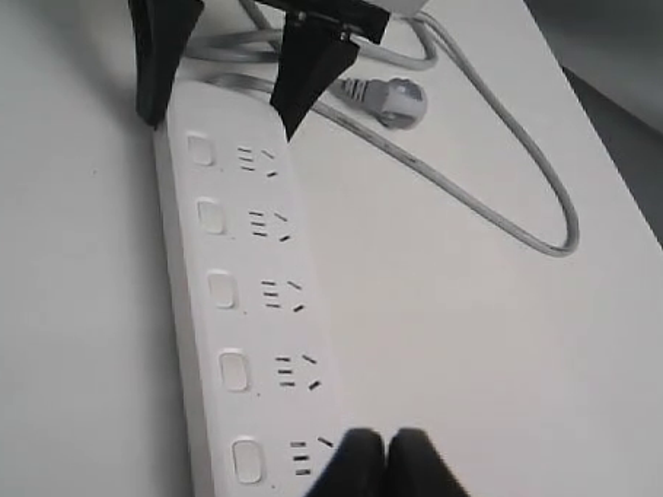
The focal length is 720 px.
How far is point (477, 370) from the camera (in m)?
0.449
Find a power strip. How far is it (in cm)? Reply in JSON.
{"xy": [265, 427], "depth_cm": 31.6}
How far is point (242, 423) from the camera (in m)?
0.311
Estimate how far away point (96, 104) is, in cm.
39.0
